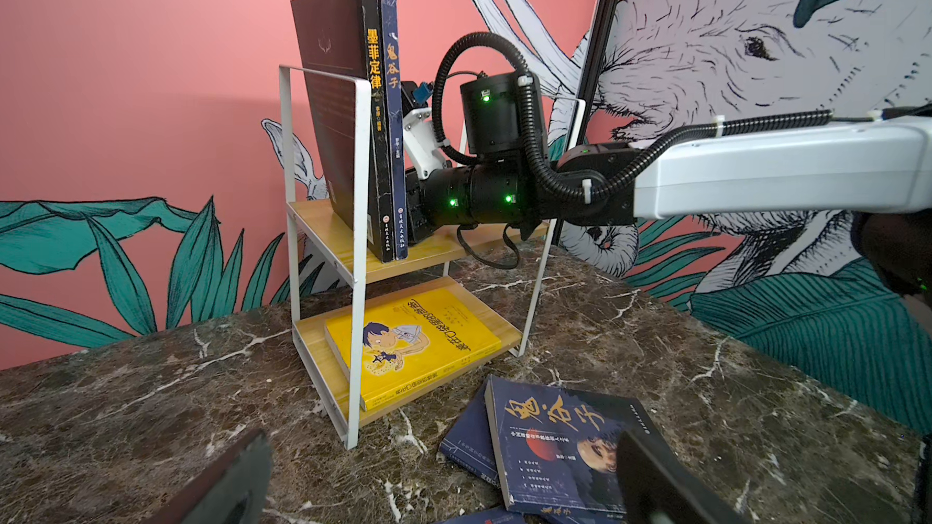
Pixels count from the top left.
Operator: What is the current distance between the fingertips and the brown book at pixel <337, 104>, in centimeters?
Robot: roughly 28.6 cm
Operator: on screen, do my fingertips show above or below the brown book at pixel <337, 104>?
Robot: below
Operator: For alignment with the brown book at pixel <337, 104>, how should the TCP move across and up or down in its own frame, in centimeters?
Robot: left: 8.6 cm and up: 5.2 cm
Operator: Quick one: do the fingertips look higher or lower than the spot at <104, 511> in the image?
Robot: higher
